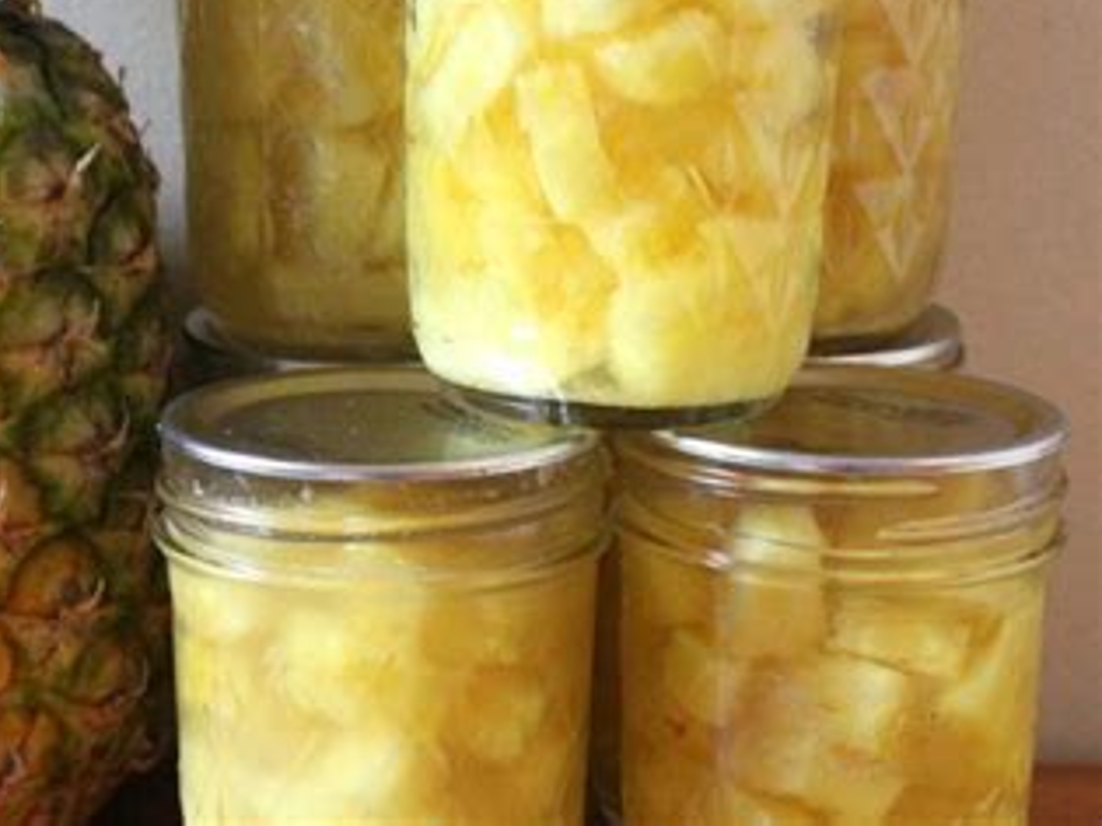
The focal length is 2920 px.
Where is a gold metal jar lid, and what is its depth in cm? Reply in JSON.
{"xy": [879, 428], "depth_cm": 57.2}
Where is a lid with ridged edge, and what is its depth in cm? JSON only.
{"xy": [358, 428], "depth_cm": 57.2}
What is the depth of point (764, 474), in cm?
54.8
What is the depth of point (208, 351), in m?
0.63
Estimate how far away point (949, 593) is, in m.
0.55
